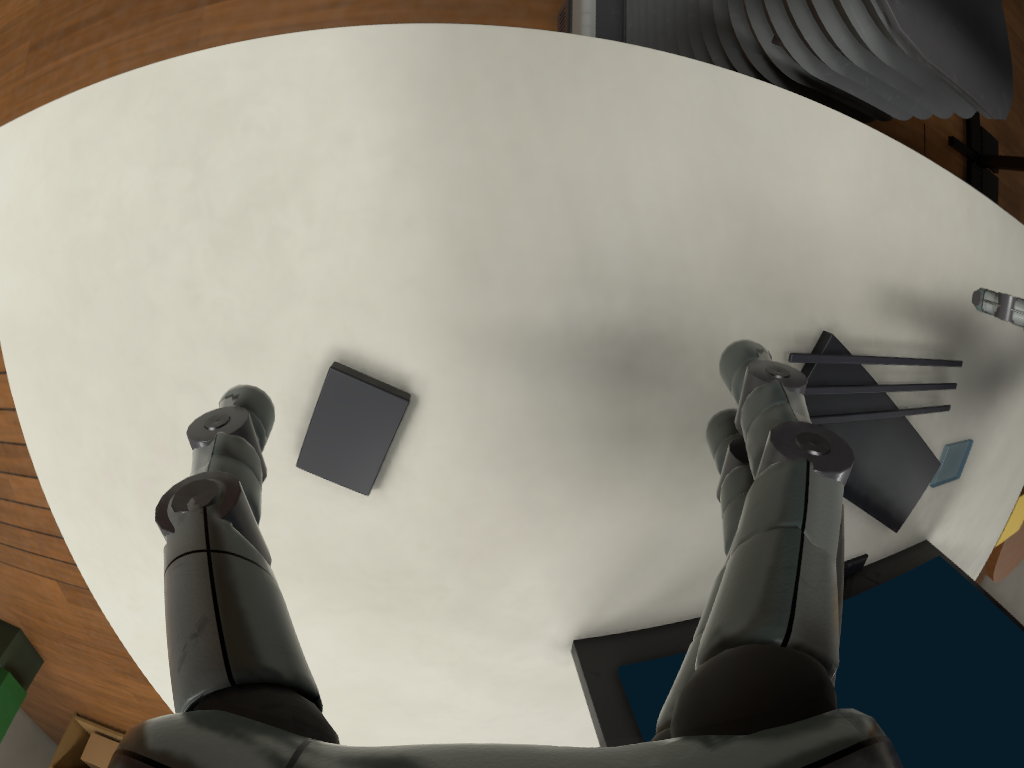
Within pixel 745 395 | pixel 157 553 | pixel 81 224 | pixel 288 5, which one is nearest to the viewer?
pixel 745 395

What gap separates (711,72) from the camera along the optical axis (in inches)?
12.14

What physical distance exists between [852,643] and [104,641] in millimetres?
2737

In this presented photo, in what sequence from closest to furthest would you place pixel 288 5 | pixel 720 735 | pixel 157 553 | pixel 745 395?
pixel 720 735, pixel 745 395, pixel 157 553, pixel 288 5

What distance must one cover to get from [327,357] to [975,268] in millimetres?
859

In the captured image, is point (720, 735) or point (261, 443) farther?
point (261, 443)

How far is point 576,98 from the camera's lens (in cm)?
30.8

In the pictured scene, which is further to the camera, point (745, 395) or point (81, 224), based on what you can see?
point (81, 224)

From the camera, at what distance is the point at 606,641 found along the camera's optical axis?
1.648 ft

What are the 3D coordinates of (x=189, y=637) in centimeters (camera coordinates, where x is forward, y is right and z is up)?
(4.6, -4.4, -3.5)

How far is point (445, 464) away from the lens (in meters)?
0.398

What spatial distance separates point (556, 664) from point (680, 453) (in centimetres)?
33.1

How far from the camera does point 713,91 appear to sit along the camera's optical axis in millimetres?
315

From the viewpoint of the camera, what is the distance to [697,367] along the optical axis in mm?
401

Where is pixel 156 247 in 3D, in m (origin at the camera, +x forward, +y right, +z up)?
(0.295, -0.300, 0.115)

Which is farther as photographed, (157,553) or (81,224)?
(157,553)

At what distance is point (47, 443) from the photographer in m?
0.328

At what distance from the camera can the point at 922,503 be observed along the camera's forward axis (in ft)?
1.855

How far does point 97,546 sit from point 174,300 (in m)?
0.359

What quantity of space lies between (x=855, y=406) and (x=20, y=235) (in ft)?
3.058

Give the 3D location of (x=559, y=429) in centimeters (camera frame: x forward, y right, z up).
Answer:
(40.2, 4.2, -4.0)

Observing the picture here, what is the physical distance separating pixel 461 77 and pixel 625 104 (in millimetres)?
131

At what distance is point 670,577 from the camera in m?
0.493
